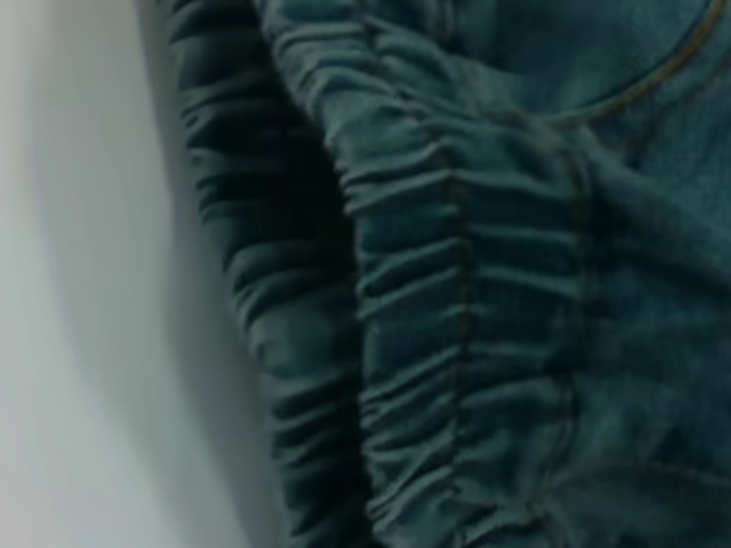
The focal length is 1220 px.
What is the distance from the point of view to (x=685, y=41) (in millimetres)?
249

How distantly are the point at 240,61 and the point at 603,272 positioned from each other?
0.232 feet

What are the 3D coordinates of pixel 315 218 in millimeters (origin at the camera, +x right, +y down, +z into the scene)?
(-8, -9, 201)

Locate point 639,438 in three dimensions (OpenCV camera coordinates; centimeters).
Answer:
(4.8, 2.9, 21.4)

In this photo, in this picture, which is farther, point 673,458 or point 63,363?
point 673,458

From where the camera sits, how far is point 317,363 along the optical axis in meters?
0.185

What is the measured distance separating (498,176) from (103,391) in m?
0.069

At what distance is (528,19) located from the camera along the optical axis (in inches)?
9.25

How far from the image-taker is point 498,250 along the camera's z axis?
187 mm

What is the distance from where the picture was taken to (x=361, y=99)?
18.4cm

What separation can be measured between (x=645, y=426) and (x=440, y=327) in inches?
2.04

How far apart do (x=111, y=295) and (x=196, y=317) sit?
0.015 meters

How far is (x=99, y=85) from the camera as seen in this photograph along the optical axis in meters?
0.202

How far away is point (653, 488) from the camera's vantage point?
21.9 cm

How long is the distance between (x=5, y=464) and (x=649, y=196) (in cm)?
10.7

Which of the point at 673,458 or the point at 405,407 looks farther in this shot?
the point at 673,458

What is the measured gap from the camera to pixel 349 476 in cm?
18.8

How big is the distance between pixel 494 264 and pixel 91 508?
71 millimetres

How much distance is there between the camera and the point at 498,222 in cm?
18.7

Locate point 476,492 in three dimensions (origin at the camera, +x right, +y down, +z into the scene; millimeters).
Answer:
(17, 34, 190)
